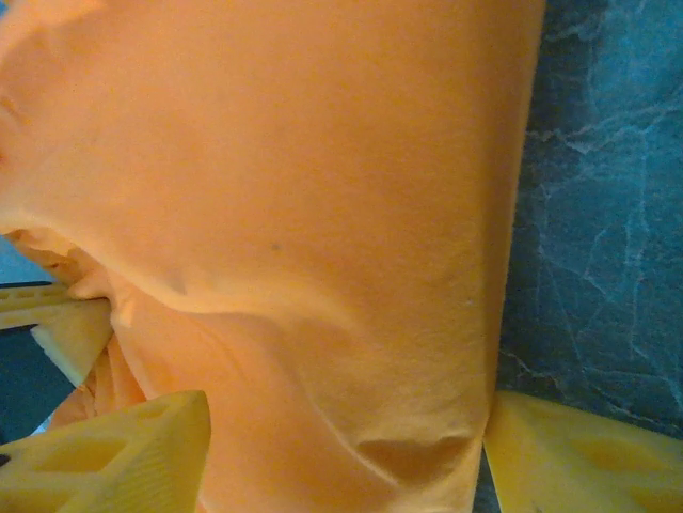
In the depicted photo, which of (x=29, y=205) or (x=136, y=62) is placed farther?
(x=29, y=205)

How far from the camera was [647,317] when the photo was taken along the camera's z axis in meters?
0.077

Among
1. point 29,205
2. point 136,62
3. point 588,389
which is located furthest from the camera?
point 29,205

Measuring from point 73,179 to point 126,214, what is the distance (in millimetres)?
25

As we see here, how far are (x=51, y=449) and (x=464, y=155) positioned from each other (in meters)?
0.092

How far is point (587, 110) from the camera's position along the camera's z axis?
0.075 metres

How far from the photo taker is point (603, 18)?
70mm

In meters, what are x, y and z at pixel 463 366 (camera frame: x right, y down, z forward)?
(0.027, 0.026, 0.097)

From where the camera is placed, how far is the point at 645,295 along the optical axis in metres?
0.077

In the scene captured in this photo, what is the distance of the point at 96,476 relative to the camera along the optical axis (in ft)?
0.216

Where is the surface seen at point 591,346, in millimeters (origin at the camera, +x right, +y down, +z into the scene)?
(51, 19, 85)

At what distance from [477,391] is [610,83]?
0.224 feet

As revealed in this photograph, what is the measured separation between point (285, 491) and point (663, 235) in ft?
0.416

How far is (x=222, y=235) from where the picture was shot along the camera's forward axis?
112mm

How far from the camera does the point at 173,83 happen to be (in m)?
0.107

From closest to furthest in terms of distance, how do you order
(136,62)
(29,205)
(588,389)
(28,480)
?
(28,480), (588,389), (136,62), (29,205)

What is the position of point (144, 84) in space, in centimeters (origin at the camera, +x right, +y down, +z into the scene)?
(-5.5, -4.5, 11.2)

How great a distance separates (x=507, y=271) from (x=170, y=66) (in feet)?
0.317

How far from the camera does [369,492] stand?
0.119 meters

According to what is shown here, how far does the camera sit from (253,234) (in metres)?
0.107

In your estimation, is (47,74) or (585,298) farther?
(47,74)

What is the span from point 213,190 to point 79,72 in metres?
0.058
